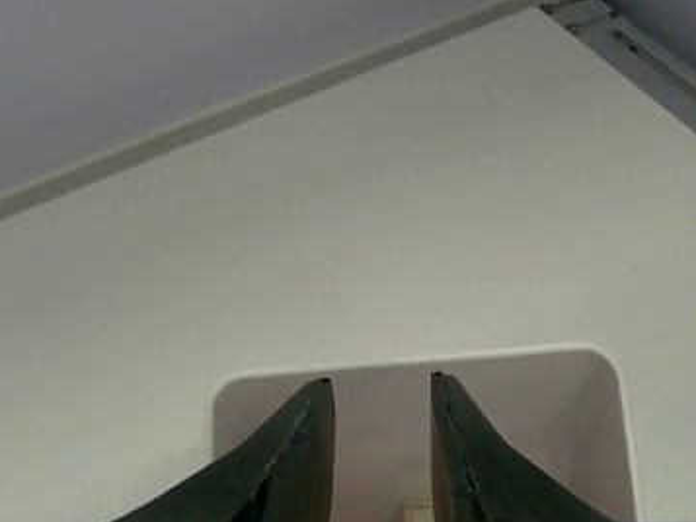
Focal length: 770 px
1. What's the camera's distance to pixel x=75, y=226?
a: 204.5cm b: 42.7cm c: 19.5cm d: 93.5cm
b
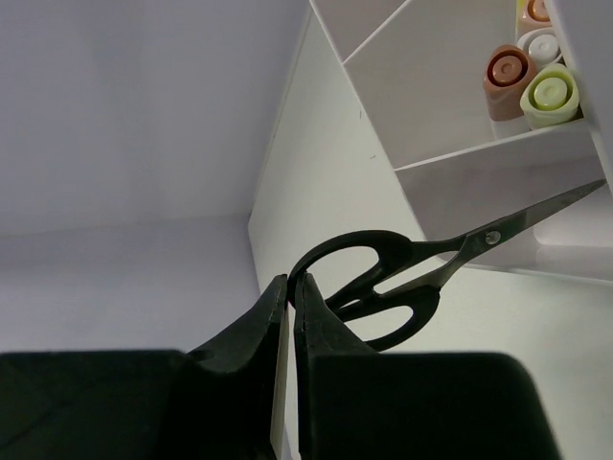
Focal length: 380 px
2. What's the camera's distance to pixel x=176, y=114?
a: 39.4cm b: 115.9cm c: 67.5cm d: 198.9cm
c
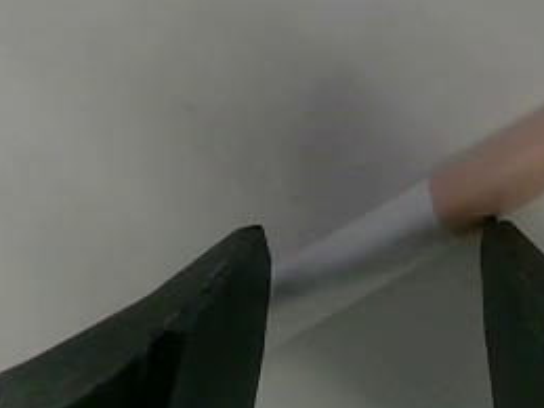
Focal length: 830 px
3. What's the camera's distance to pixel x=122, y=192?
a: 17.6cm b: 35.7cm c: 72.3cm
a
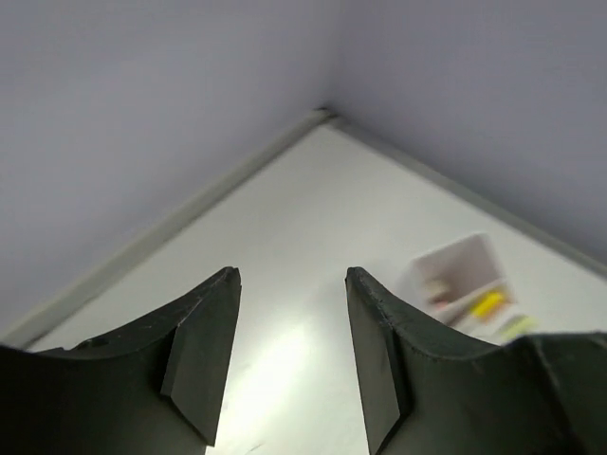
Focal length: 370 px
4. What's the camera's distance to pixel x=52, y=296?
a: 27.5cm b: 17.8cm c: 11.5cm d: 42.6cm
d
